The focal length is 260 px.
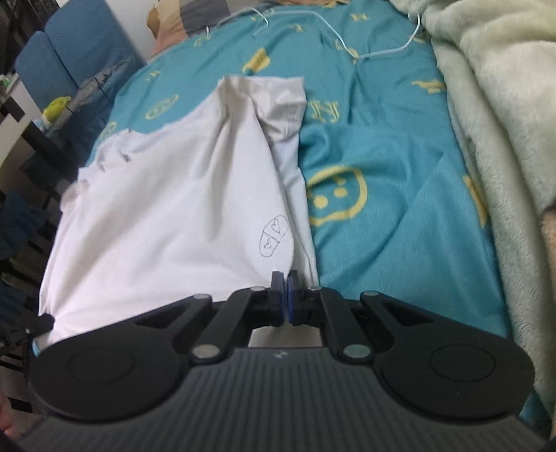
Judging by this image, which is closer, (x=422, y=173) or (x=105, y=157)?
(x=422, y=173)

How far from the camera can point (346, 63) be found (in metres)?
0.342

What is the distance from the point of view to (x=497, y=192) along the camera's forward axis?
13.9cm

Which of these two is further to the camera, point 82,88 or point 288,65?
point 82,88

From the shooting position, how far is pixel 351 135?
245mm

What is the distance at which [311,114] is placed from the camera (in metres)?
0.284

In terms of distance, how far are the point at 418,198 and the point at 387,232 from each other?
3.8 cm

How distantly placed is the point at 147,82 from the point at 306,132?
21.68 inches

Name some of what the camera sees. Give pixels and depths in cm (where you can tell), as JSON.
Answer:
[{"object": "shirt", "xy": [181, 209], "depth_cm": 22.0}, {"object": "white cable", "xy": [371, 54]}]

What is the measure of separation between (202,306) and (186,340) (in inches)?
0.71

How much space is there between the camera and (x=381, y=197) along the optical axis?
8.15 inches

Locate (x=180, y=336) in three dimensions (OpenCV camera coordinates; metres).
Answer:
(-0.029, 0.034, 0.063)

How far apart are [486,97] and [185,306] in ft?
0.809

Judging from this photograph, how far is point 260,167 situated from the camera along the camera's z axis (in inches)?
8.22

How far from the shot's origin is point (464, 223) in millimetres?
161

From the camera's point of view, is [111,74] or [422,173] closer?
[422,173]

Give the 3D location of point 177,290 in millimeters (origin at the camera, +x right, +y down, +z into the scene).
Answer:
(-77, 54, 173)

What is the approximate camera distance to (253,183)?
0.206 meters
